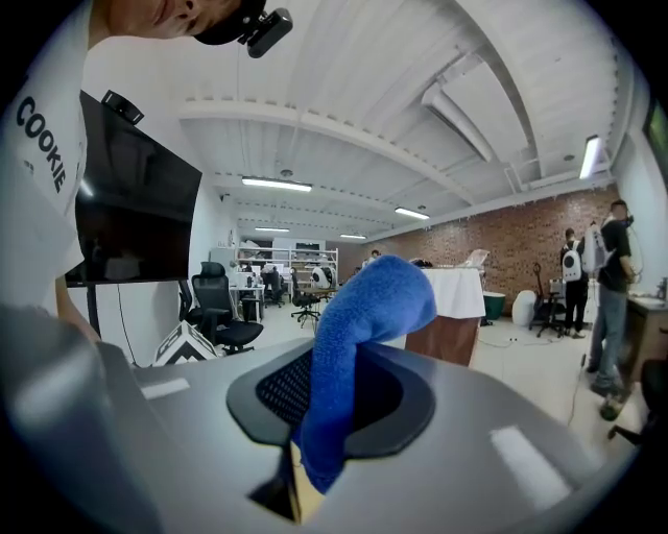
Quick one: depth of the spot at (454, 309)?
640 millimeters.
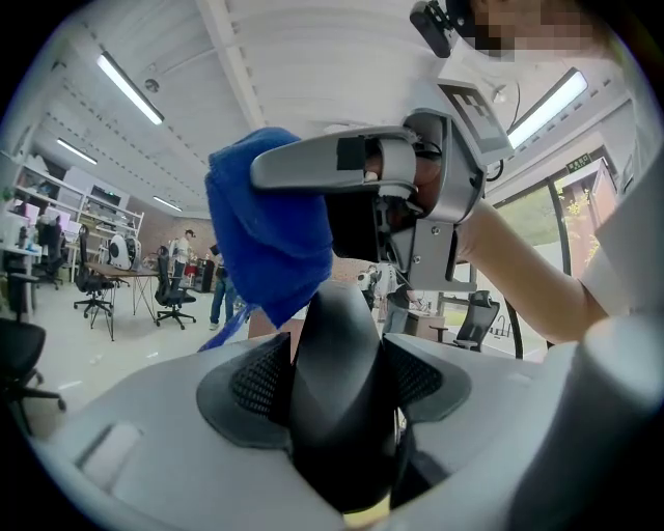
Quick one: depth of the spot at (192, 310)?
2273 millimeters.
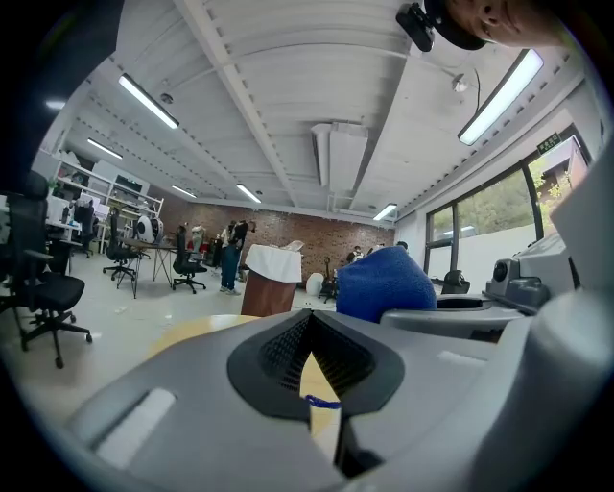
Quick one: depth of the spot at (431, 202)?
2599 millimeters.
